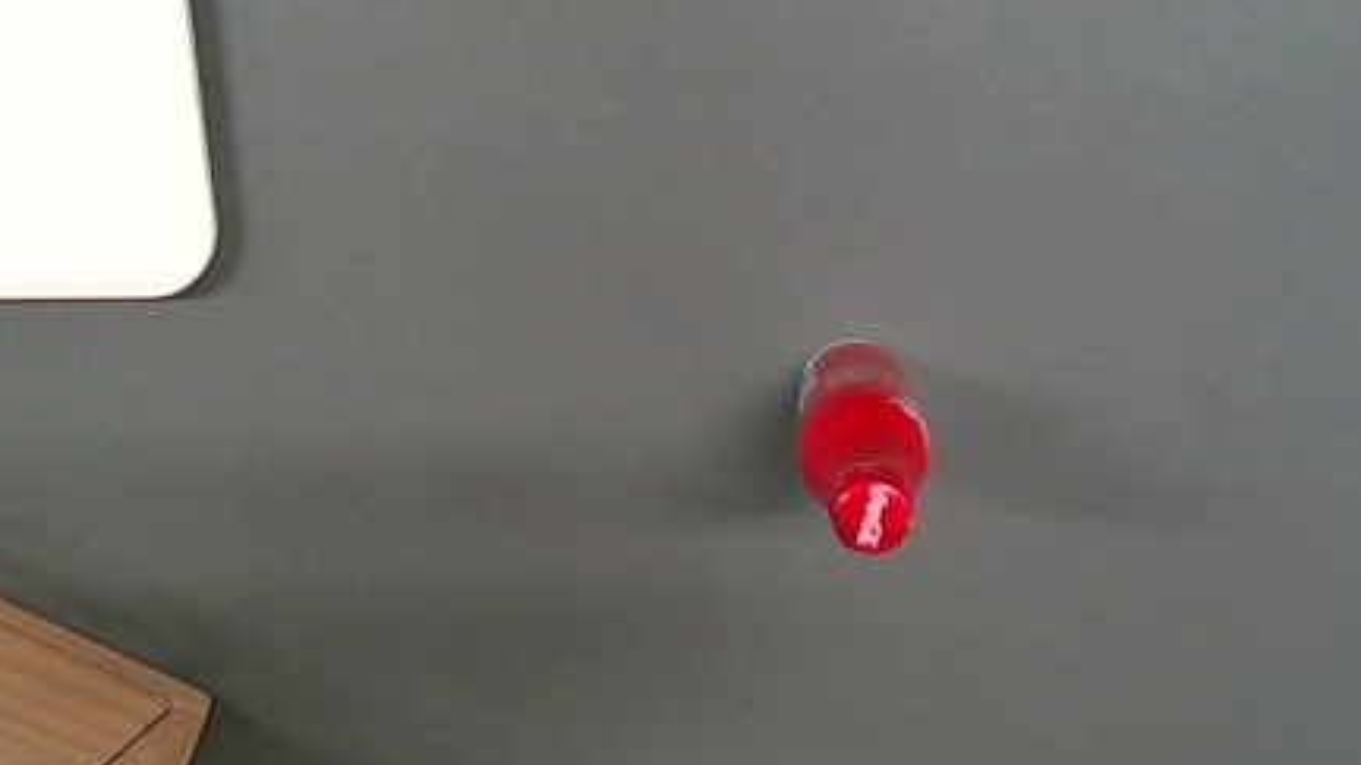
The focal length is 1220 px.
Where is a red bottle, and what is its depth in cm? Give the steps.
Pixel: (864, 448)
Opposite edges: (798, 447), (927, 447)
Span in pixels = 927 − 798 = 129 px
Real span ≈ 5.0 cm
Depth = focal length × real span / span in pixels = 1220 × 5.0 / 129 = 47.3 cm
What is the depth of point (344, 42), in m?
0.557
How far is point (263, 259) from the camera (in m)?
0.586
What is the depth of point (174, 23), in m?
0.556
